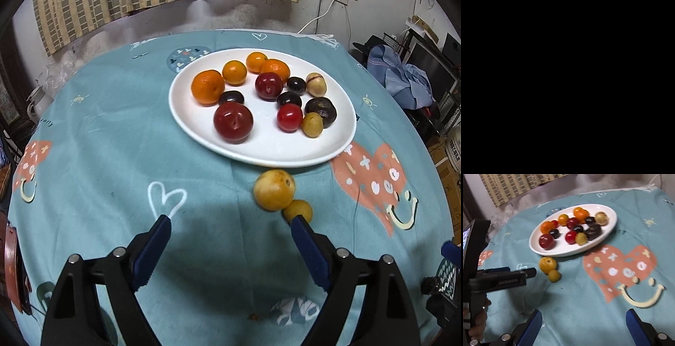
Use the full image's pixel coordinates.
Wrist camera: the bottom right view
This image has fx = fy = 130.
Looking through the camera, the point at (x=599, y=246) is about 28.9 cm away.
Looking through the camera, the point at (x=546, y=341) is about 17.8 cm away.
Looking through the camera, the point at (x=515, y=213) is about 134.9 cm away.
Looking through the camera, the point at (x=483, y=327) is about 15.2 cm away.
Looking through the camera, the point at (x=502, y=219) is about 119.6 cm away.
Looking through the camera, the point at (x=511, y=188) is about 105.6 cm away.
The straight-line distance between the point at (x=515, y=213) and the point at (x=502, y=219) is 20.2 cm.
